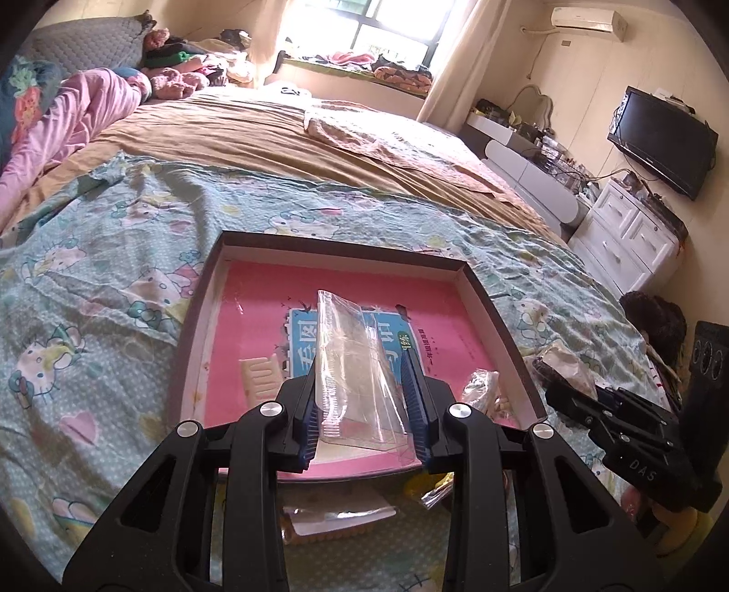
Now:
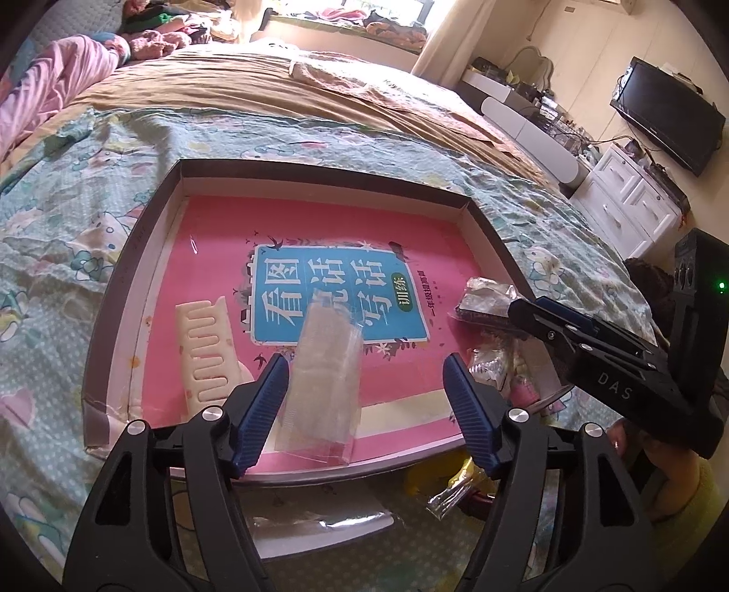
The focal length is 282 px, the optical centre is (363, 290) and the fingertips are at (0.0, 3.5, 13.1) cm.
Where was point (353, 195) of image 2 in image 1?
[366, 264]
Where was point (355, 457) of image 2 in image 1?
[367, 468]
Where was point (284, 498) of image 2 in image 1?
[316, 496]
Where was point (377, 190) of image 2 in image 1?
[386, 260]
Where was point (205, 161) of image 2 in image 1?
[244, 234]
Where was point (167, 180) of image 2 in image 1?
[213, 250]
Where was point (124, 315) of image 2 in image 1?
[190, 361]
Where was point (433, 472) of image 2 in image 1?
[426, 480]
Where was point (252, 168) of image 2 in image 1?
[282, 242]
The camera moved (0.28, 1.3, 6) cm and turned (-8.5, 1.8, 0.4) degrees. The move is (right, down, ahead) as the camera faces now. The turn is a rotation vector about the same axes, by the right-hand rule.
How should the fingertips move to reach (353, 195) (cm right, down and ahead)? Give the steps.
In image 1: (366, 264)
Lens distortion: too large to triangulate
Depth ≈ 25.9 cm
Right of the camera ≈ -1.0 cm
Down from the camera ≈ -9.2 cm
Offset = (right, down, depth) - fingertips = (-1.0, -9.2, 25.9) - (0.0, 3.5, 13.1) = (-1.0, -12.7, 12.8) cm
Between the fingers? no
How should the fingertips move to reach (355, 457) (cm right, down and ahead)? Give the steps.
In image 1: (367, 468)
Lens distortion: too large to triangulate
Depth ≈ 13.1 cm
Right of the camera ≈ -0.5 cm
Down from the camera ≈ 8.9 cm
Offset = (right, down, depth) - fingertips = (-0.5, 8.9, 13.1) - (0.0, 3.5, 13.1) = (-0.5, 5.4, 0.0) cm
Between the fingers? no
